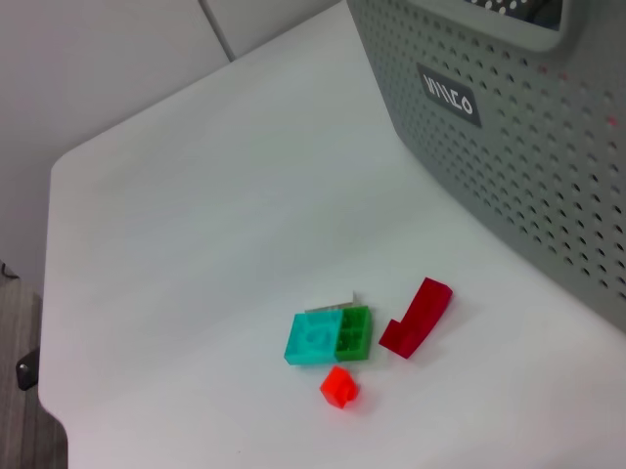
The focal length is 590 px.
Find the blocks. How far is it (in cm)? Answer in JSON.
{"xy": [313, 338], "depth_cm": 34.0}
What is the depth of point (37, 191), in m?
0.728
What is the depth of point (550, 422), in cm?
27.1
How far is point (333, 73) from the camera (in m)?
0.583
